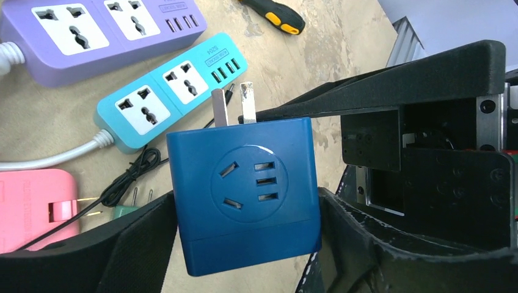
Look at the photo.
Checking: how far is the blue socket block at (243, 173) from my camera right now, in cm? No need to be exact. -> Around 11 cm.
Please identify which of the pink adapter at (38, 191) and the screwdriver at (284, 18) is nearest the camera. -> Should be the pink adapter.
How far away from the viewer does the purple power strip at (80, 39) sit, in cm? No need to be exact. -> 19 cm, roughly.
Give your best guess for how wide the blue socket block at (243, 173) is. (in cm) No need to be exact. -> 6 cm or so.
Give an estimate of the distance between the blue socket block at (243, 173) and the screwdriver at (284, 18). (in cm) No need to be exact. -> Just about 31 cm.
